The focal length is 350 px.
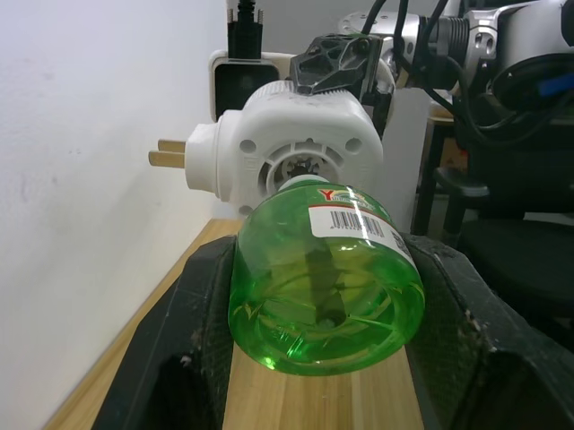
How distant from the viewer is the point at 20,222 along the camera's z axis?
0.752 ft

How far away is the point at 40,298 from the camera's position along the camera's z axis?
0.250m

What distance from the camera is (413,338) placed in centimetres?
8.3

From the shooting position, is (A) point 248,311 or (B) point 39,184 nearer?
(A) point 248,311

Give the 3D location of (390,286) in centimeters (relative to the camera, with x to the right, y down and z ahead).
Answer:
(2.2, 1.5, 7.3)

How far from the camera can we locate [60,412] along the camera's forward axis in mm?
266

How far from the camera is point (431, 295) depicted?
0.240 feet

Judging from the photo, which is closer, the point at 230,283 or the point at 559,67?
the point at 230,283

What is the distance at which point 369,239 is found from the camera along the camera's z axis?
7.2 centimetres

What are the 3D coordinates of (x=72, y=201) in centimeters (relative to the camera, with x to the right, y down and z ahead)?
(-16.7, -1.0, 27.4)

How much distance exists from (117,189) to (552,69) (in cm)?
35.7

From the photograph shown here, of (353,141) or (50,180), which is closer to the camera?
(353,141)

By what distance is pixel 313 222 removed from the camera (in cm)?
7.6

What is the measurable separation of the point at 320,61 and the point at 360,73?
0.018m

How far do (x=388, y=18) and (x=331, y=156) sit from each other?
0.208m

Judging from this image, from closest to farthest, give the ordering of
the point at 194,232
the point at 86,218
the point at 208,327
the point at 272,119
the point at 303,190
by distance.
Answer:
1. the point at 208,327
2. the point at 303,190
3. the point at 272,119
4. the point at 86,218
5. the point at 194,232

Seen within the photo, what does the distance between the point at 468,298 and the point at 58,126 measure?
0.286m

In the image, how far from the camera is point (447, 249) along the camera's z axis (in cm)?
7.8

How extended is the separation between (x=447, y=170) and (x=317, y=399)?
32.98 inches

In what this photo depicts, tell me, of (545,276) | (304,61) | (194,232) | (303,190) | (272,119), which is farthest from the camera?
(545,276)

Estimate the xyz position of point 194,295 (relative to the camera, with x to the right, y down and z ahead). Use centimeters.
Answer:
(-1.7, 1.5, 6.6)

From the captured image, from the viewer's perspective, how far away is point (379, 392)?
28.1 cm

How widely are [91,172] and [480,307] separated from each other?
0.306 metres
